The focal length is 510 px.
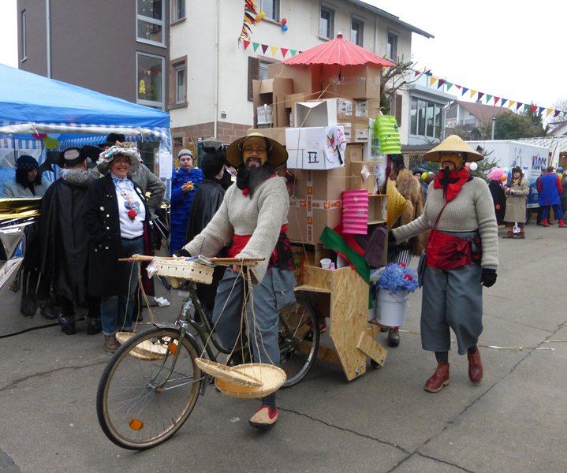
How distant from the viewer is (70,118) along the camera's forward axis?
627 centimetres

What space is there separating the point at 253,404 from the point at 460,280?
1.80m

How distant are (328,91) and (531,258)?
286 inches

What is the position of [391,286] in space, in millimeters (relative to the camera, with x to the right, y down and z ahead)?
(908, 421, 4281)

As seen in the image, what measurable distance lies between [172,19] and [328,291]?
54.8 feet

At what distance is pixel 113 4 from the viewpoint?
17.0 m

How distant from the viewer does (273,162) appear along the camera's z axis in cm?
357

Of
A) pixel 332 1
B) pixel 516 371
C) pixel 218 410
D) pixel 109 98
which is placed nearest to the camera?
pixel 218 410

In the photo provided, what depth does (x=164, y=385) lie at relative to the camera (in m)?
3.15

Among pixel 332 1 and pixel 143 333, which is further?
pixel 332 1

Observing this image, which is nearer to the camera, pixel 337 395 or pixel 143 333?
pixel 143 333

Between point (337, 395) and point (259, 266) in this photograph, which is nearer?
point (259, 266)

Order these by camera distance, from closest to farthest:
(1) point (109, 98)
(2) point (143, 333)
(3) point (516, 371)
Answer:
(2) point (143, 333) < (3) point (516, 371) < (1) point (109, 98)

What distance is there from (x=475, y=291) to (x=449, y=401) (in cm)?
85

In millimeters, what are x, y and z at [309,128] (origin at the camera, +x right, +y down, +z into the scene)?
(187, -773, 3654)

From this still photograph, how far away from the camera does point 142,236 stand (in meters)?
4.89

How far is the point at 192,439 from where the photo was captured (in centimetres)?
321

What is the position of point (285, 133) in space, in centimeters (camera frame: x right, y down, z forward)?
(1, -79, 389)

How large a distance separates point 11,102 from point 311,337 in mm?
4349

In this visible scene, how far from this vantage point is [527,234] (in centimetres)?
1376

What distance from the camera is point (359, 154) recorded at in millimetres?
4152

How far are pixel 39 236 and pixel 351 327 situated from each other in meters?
3.55

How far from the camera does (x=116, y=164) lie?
15.3 ft
